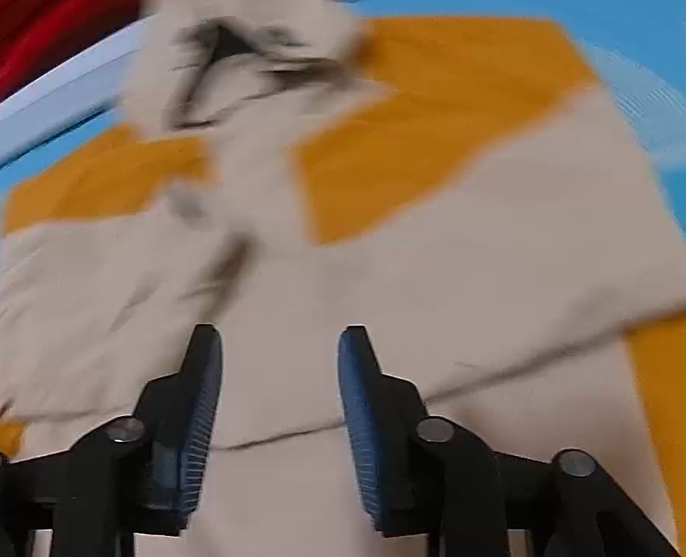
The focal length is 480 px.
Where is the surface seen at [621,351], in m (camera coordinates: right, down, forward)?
(0.155, 0.045, 0.236)

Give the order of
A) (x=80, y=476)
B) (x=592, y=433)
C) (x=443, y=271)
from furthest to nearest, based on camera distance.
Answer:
(x=443, y=271)
(x=592, y=433)
(x=80, y=476)

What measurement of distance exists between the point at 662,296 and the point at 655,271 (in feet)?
0.057

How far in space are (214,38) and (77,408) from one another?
1.105 feet

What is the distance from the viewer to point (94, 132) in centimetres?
47.7

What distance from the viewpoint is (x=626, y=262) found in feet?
0.832

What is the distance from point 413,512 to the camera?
0.074m

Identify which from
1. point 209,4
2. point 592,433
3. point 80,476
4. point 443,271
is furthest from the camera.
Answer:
point 209,4

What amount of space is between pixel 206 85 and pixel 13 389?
0.315m

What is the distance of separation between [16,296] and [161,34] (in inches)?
11.66

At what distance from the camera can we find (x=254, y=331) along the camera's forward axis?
300mm

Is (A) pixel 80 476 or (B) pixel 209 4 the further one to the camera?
(B) pixel 209 4

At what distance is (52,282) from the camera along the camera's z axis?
1.156ft

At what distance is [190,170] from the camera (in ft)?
1.193

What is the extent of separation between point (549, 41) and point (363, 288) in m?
0.252

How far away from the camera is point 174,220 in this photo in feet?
1.149

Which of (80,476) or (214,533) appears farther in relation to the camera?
(214,533)

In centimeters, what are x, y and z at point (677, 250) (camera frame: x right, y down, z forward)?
(19.9, -0.8, 23.7)

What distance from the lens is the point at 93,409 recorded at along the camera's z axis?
300 millimetres

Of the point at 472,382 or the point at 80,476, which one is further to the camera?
the point at 472,382

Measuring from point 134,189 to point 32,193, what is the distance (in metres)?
0.146

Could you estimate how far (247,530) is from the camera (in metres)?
0.243

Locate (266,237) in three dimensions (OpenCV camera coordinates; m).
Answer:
(-0.052, -0.028, 0.327)
